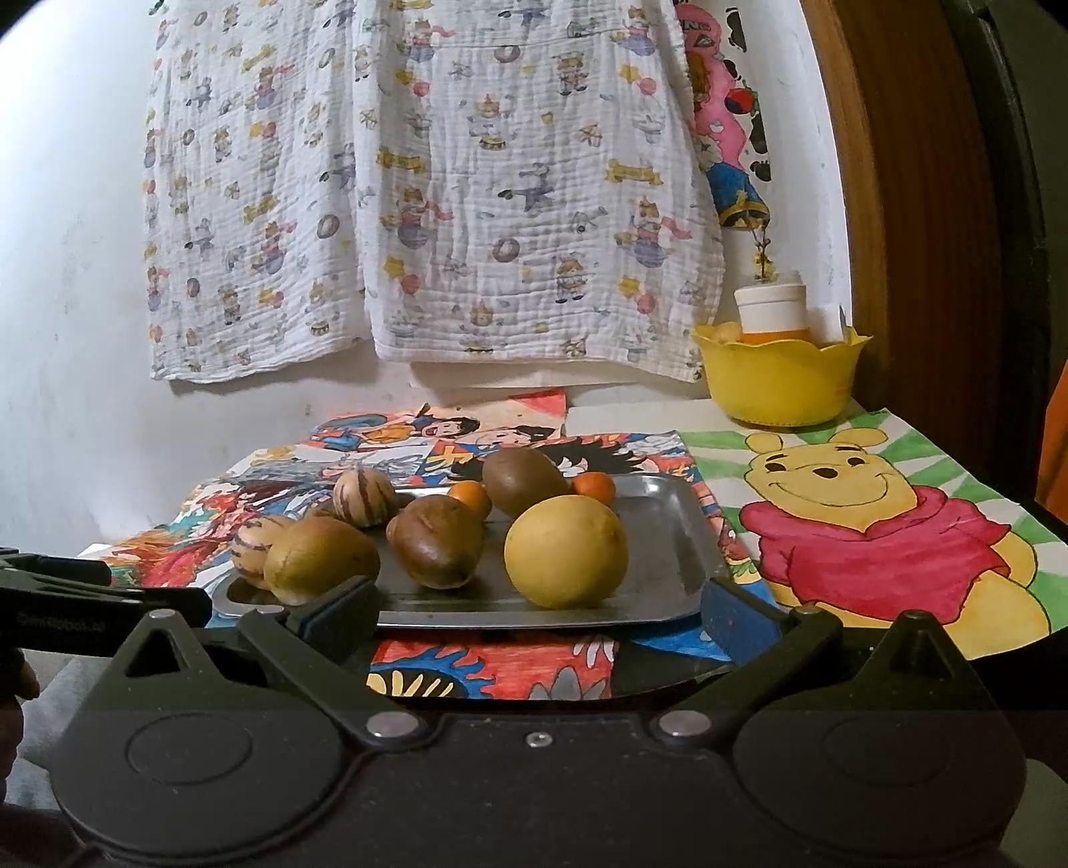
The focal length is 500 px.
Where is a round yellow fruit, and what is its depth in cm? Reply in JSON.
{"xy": [565, 549], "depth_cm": 22.1}
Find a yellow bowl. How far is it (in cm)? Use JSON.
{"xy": [780, 384], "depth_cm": 45.5}
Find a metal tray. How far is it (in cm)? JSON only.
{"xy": [669, 531], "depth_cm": 31.7}
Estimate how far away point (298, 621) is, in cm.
8.9
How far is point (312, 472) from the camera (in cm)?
52.3
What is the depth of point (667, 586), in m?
0.256
